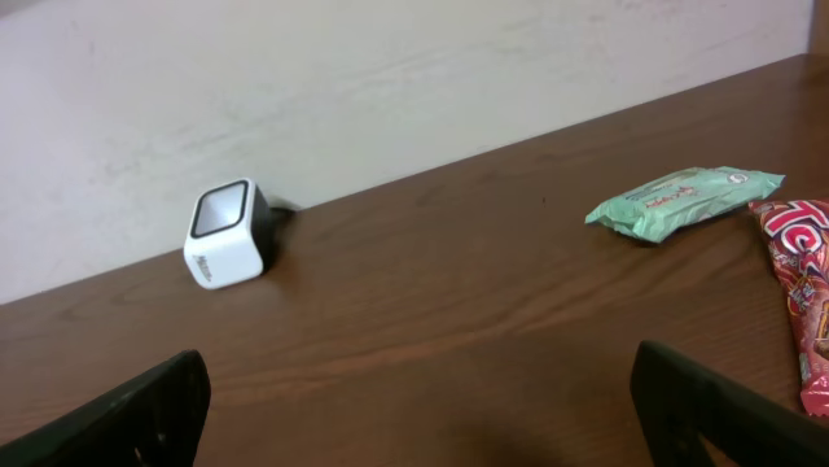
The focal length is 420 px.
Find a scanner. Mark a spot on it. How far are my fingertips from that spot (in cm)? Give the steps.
Where the fingertips would meet: at (409, 386), depth ~ 9.5 cm
Scanner: at (228, 234), depth ~ 46.6 cm
Ahead = object depth - fingertip depth = 46.6 - 9.5 = 37.1 cm
Right of the fingertips ~ -20.2 cm
Down from the fingertips ~ -3.2 cm
Straight-line distance = sqrt(ahead**2 + right**2 + down**2) = sqrt(37.1**2 + (-20.2)**2 + (-3.2)**2) = 42.4 cm
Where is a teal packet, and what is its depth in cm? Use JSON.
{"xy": [680, 201], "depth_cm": 32.9}
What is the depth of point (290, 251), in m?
0.523
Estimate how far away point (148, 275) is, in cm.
59.7
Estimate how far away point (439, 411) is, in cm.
27.3
